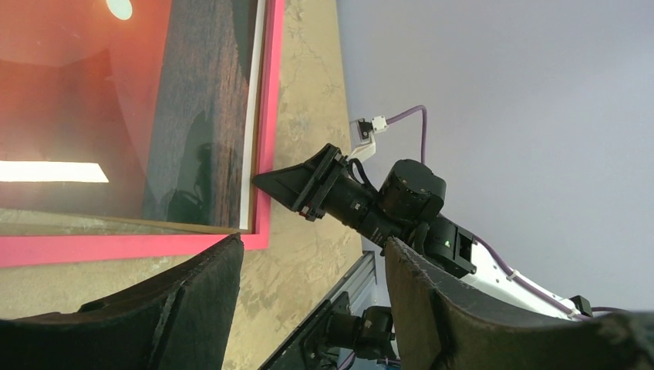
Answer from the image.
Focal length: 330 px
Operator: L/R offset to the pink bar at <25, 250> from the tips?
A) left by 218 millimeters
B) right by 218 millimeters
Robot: A
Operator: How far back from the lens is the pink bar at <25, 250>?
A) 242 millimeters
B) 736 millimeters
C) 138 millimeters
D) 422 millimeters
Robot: A
